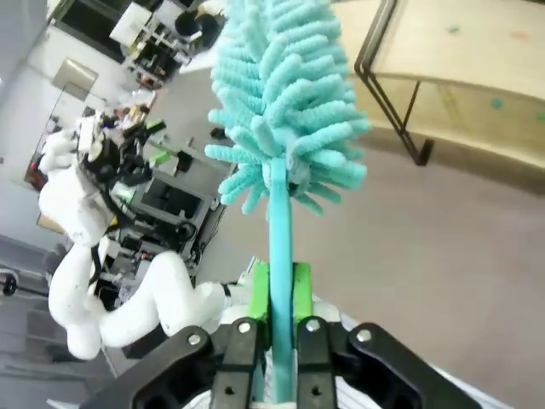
Which is the more faraway one, point (x=30, y=200) or point (x=195, y=154)? Point (x=30, y=200) is more distant.
If I'm looking through this camera, how far away is the teal fluffy duster @ (x=284, y=95)? I need it in metres. Not visible? Then just say "not visible". That's 0.141 m.
What is the direct line distance between point (x=390, y=107) and point (x=421, y=349)? I need it in metres. Around 0.490 m, point to point.
